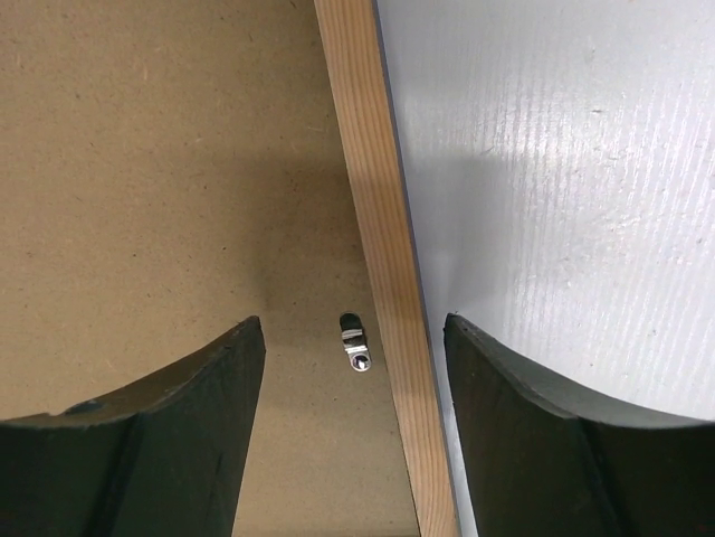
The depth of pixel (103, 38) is 0.149 meters.
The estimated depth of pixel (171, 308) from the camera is 0.182 meters.
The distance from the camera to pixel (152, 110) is 0.154 meters.
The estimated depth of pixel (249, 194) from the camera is 0.159 meters.
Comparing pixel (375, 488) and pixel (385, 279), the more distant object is pixel (375, 488).
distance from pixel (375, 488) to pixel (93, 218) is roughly 0.169 meters
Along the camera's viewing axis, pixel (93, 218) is 0.172 meters out.
